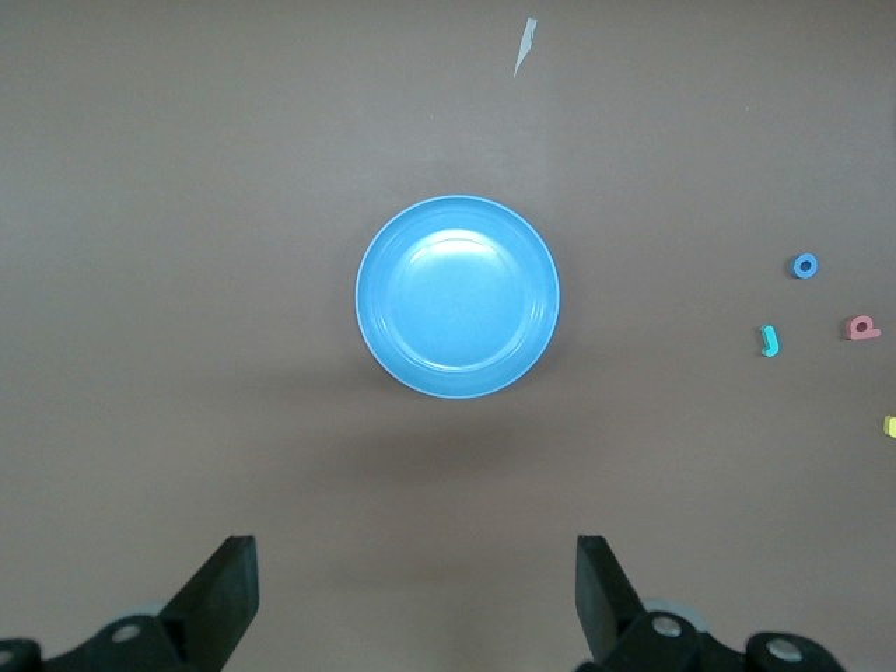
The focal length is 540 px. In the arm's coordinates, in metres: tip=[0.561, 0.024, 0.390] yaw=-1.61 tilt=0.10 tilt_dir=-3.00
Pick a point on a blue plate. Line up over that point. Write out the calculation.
Blue plate: pixel (458, 286)
Where the gripper would land: (434, 331)
Gap right in the picture ~ 0.024 m
Gap up in the picture ~ 0.045 m
Picture right, in the arm's axes = (cos(yaw), sin(yaw)) = (cos(-1.61), sin(-1.61)) = (-0.039, -0.999)
Picture up, in the arm's axes = (-sin(yaw), cos(yaw)) = (0.999, -0.039)
Move = gap right * picture right + gap up * picture up = 0.024 * (-0.039, -0.999) + 0.045 * (0.999, -0.039) = (0.044, -0.026) m
New position = tip + move = (0.561, 0.024) + (0.044, -0.026) = (0.605, -0.002) m
Length of the move = sqrt(0.044**2 + (-0.026)**2) = 0.051 m
Lined up before moving (within 0.02 m)? 0.051 >= 0.02, so no
